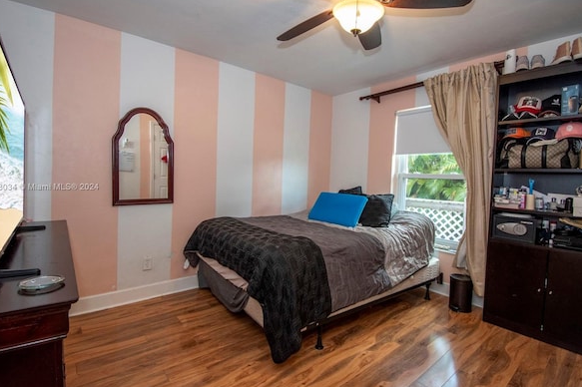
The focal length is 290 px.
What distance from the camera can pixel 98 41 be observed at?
247 cm

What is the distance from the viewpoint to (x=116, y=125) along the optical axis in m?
2.61

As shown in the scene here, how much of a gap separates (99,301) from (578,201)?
3890 millimetres

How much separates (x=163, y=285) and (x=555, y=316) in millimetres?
3314

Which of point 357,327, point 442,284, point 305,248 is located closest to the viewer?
point 305,248

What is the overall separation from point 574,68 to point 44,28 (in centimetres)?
401

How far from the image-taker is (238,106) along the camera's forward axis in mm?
3328

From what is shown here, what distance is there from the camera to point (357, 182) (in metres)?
3.98

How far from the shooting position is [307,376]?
182 cm

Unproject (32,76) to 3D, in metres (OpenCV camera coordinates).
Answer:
(-1.99, -0.90, 2.24)

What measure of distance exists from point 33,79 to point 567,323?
4403 millimetres

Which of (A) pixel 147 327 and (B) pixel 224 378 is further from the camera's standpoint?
(A) pixel 147 327

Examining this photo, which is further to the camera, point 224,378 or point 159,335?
point 159,335

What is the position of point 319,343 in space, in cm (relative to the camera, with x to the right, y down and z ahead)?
(21, 106, 211)

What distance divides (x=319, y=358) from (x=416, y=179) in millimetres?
2350

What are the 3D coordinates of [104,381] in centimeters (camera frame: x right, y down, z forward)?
(-109, 109, 173)

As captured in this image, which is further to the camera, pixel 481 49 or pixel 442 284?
pixel 442 284

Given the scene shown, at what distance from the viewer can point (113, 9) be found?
2.21m

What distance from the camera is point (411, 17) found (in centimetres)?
218

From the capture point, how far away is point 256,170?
354 centimetres

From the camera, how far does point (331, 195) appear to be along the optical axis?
3408 millimetres

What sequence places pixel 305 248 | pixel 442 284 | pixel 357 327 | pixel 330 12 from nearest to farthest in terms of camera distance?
1. pixel 330 12
2. pixel 305 248
3. pixel 357 327
4. pixel 442 284

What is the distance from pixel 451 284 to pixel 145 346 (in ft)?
8.77
